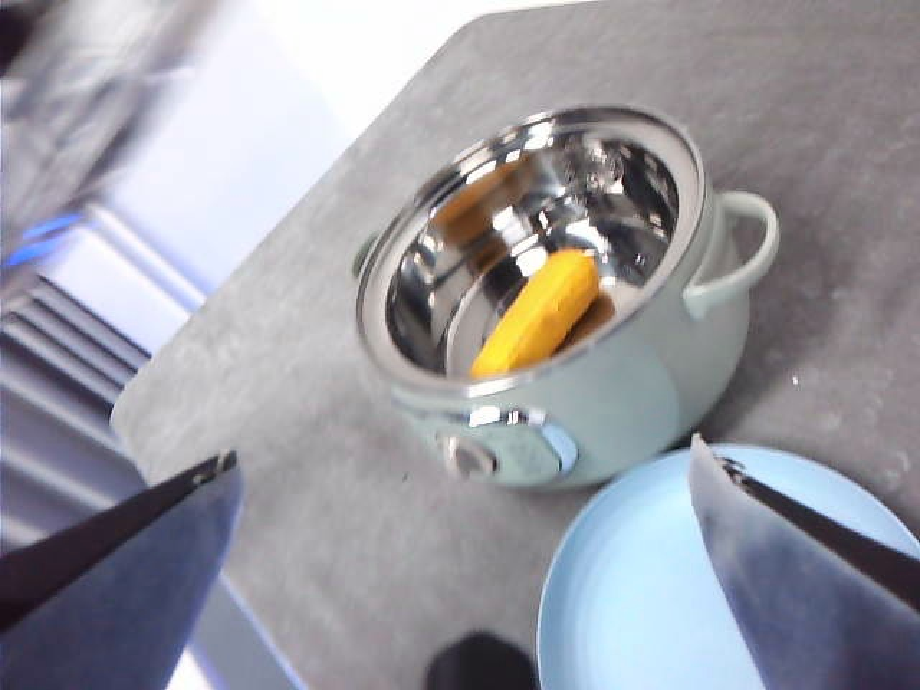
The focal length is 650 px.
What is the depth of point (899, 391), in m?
0.378
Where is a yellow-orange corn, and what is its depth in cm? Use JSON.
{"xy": [542, 308], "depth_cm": 42.5}
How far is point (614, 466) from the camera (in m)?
0.393
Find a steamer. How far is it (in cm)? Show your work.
Position in the image: (647, 390)
Edges: (425, 436), (703, 165)
Apparent size = √((703 - 425)² + (436 - 165)²) = 388 px
Actual size ≈ 23.0 cm
Distance = focal length · actual size / apparent size = 650 · 23.0 / 388 = 38.5 cm
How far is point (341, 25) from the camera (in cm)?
121.0
